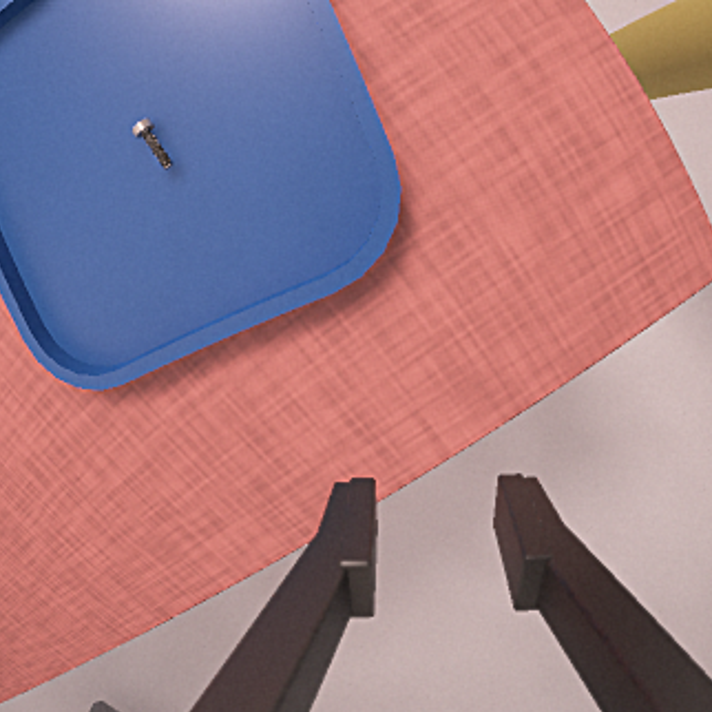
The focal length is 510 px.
The tray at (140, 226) sits 0.201 m from the camera.
The bolt sits 0.180 m from the camera.
The surface at (587, 56) sits 0.174 m from the camera.
The surface at (102, 213) sits 0.198 m from the camera.
The surface at (292, 496) sits 0.265 m from the camera.
To line the gripper up with the surface at (102, 213) in its own frame, it must move 0.077 m up.
Depth aside, aligning with the tray needs a move of 0.125 m left and 0.068 m up.
